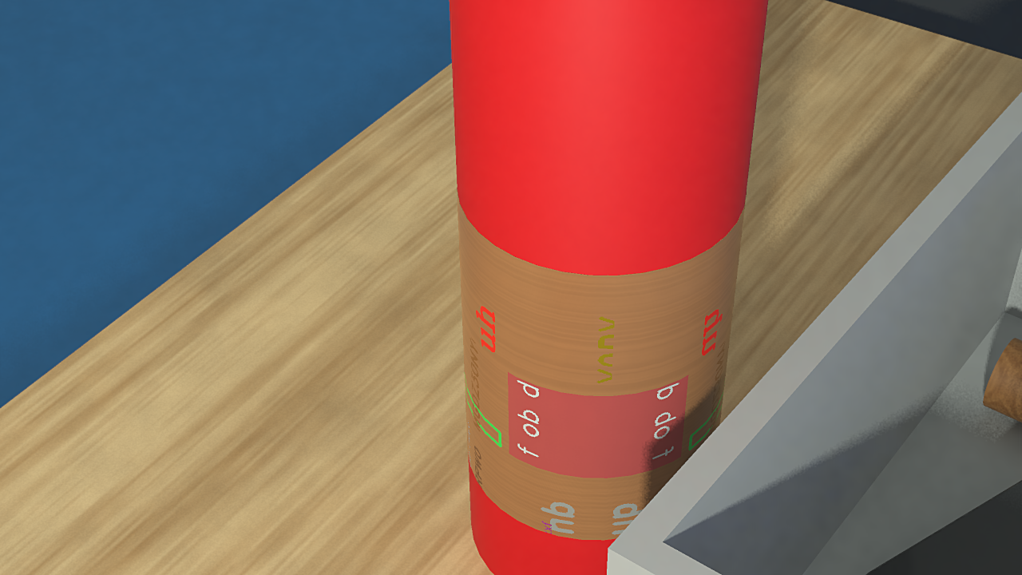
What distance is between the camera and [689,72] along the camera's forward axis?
38.6 centimetres

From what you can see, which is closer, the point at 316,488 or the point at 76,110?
the point at 316,488

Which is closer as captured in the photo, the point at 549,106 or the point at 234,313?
the point at 549,106

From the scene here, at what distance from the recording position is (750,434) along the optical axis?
0.425 meters

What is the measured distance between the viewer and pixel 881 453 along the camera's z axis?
55.8 cm

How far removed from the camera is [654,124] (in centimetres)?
39.3

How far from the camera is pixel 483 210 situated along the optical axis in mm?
432

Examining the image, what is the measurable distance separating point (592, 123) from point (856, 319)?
122mm

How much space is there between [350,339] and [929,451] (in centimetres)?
24.0

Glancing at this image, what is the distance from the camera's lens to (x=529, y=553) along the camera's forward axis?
513mm

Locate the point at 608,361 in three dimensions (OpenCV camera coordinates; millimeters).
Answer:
(29, 22, 446)

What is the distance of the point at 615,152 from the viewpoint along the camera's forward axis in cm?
39.7

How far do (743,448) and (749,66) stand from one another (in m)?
0.106

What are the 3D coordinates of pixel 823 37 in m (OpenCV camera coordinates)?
(0.170, -0.136, 0.816)

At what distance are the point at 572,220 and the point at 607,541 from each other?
13.6 cm

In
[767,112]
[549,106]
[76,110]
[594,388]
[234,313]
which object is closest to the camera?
[549,106]

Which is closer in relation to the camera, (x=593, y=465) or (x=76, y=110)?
(x=593, y=465)

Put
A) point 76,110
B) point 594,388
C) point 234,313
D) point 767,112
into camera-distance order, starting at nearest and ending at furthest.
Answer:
point 594,388 → point 234,313 → point 767,112 → point 76,110

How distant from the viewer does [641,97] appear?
0.386 metres

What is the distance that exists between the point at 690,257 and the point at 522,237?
49mm

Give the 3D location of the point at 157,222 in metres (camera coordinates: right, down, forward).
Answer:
(-0.419, -0.077, 1.778)

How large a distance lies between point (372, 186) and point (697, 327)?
0.299 metres

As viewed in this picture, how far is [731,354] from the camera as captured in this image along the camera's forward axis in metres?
0.625
